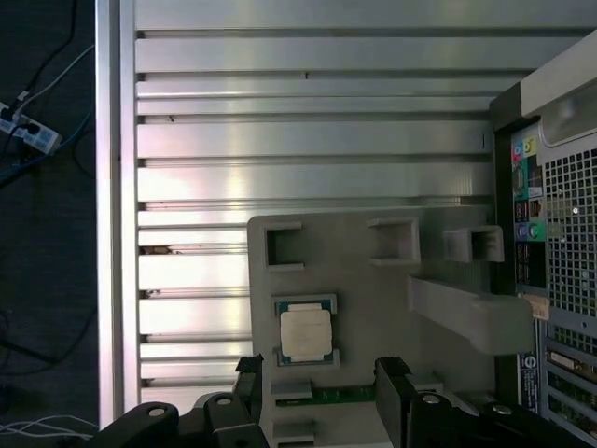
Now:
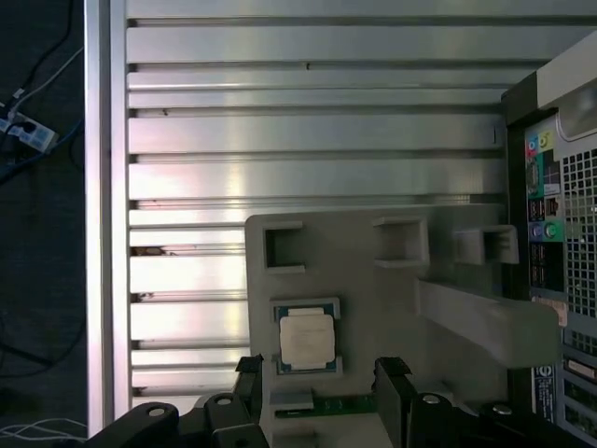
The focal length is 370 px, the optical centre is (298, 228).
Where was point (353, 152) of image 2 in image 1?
[349, 157]
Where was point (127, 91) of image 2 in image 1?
[136, 98]
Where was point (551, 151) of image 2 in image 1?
[535, 156]
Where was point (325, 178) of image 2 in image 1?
[322, 181]
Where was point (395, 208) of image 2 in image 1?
[389, 210]
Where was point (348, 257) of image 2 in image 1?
[344, 255]
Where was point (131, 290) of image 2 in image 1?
[140, 287]
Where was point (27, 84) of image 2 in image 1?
[31, 86]
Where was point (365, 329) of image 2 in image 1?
[360, 324]
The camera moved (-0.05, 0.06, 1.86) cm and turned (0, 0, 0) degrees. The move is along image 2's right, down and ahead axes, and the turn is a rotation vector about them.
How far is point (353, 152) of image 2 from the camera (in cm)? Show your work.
In image 1: (349, 157)
Lens distortion: small
Without the rotation = (349, 157) rotated by (0, 0, 0) degrees = (349, 157)
Shift in y = 157 - 152 = 5 px, too small to triangulate
Depth ≈ 32.1 cm
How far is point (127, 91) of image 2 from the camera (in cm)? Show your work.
In image 1: (136, 98)
Lens distortion: small
Without the rotation = (136, 98) rotated by (0, 0, 0) degrees = (136, 98)
Shift in x = 136 - 127 = 9 px, too small to triangulate
Depth ≈ 31.8 cm
